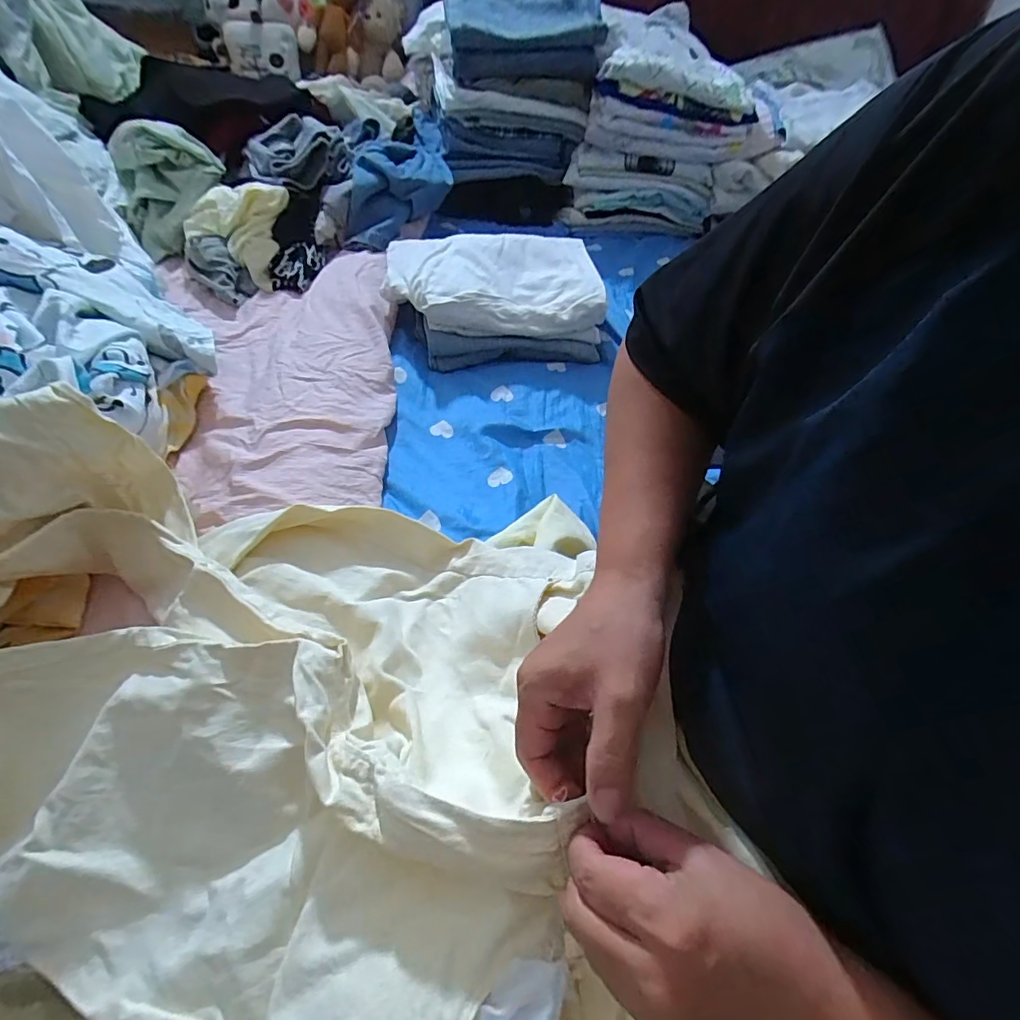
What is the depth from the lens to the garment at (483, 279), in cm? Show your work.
Edge pixels: (384, 281), (606, 290)
Physical span across the view ≈ 32.6 cm
Apparent span = sqrt((606 - 384)^2 + (290 - 281)^2) = 222 px
Focal length ≈ 530 px
Depth = focal length * physical span / apparent span = 530 * 32.6 / 222 = 77.8 cm
